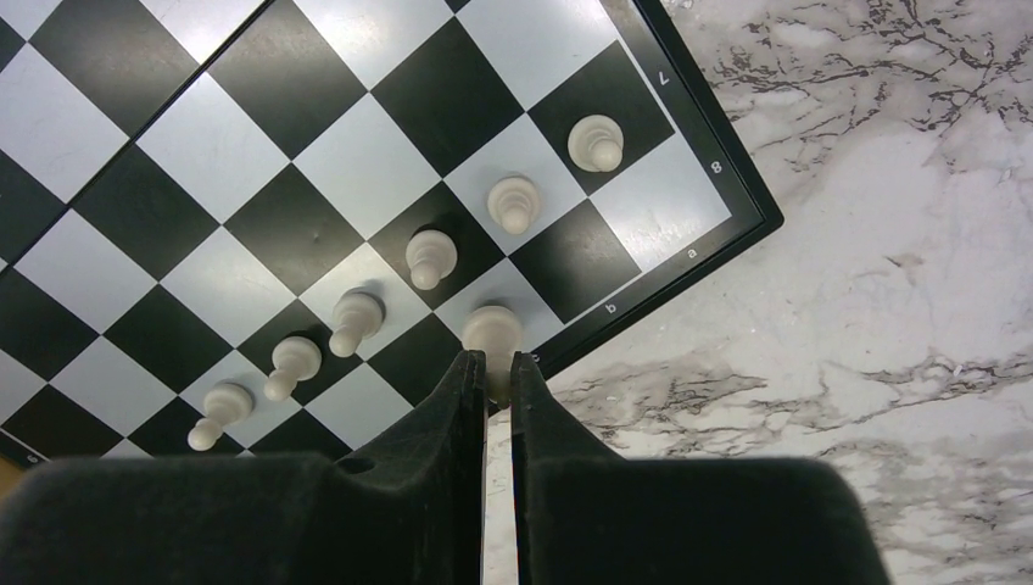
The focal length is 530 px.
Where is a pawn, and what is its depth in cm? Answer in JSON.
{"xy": [295, 352], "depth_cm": 17.6}
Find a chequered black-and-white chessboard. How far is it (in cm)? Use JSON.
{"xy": [227, 177], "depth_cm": 15.7}
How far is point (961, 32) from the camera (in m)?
0.160
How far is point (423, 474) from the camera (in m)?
0.066
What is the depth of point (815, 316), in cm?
20.1
